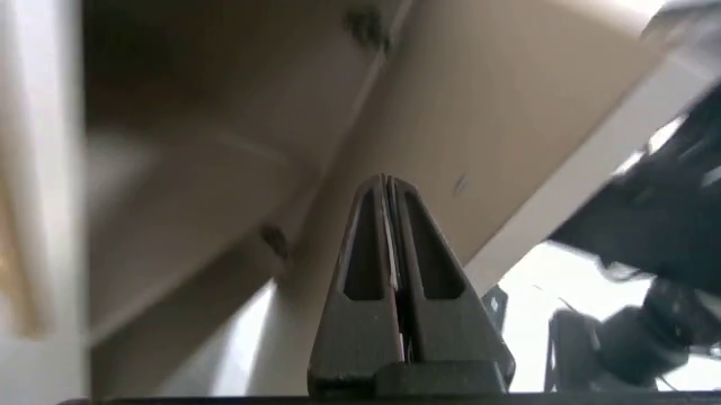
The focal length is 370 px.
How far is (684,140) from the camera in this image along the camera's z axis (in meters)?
0.193

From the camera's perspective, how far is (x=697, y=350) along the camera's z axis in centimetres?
36.0

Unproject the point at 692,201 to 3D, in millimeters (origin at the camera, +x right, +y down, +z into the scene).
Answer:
(165, -3, 177)

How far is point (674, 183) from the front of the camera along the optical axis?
0.180 metres

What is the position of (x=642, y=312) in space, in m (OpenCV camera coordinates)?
(0.317, 0.118, 0.400)

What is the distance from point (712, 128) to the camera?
7.55 inches

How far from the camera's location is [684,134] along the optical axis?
0.644 ft

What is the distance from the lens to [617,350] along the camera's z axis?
41.0 cm

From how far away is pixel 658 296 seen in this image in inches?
14.96

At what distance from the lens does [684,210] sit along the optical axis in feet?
0.593

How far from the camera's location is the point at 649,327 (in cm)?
38.8
